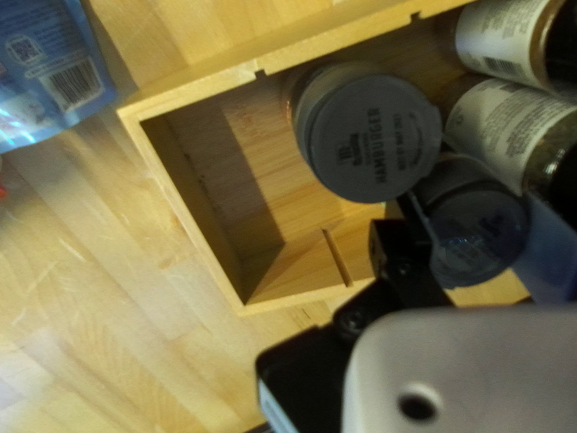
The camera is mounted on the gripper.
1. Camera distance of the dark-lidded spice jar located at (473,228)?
about 147mm
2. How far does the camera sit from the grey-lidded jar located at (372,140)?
about 146mm
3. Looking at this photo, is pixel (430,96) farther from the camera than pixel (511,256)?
yes
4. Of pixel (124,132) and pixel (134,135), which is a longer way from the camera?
pixel (124,132)
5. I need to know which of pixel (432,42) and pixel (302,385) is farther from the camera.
pixel (432,42)
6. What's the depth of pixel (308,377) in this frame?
about 98mm
